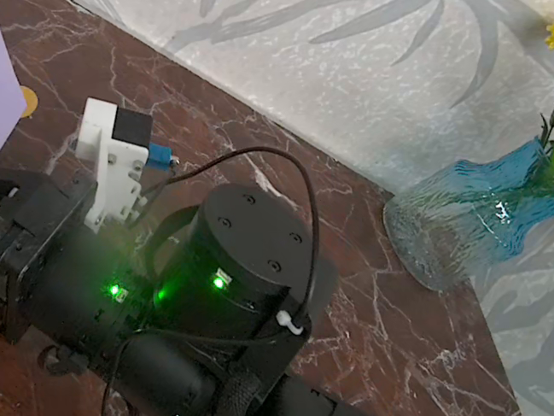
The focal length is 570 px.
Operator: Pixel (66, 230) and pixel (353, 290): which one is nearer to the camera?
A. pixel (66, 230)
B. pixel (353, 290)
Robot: A
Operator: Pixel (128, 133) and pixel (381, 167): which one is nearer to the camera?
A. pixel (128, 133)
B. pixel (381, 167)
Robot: A
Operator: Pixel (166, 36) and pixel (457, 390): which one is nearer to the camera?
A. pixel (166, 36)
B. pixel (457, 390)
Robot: A
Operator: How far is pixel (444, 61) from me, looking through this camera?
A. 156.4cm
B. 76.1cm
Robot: B
